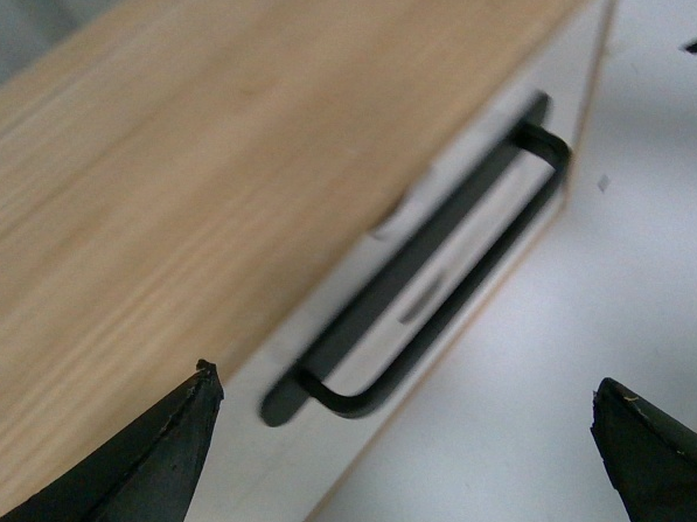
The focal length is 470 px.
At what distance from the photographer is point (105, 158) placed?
0.755ft

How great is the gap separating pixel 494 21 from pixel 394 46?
0.046 metres

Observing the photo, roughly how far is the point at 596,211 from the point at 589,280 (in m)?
0.067

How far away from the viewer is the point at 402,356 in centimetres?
21.2

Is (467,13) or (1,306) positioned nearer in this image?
(1,306)

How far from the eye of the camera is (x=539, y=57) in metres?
0.202

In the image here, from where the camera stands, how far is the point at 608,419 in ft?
0.303

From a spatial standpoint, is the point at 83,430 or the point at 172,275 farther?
the point at 172,275

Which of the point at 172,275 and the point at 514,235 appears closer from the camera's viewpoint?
the point at 172,275

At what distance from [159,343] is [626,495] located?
143 mm

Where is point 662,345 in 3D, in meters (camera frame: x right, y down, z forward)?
(0.224, 0.060, 0.324)

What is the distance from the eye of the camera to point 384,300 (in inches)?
7.94

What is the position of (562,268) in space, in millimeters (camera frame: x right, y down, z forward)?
(172, 6, 371)

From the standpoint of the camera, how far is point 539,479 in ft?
0.974

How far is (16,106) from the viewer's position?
0.287 metres

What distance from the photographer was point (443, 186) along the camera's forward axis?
19.5 centimetres

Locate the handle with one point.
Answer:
(451, 270)

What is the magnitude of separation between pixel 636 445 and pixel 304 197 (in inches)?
5.35
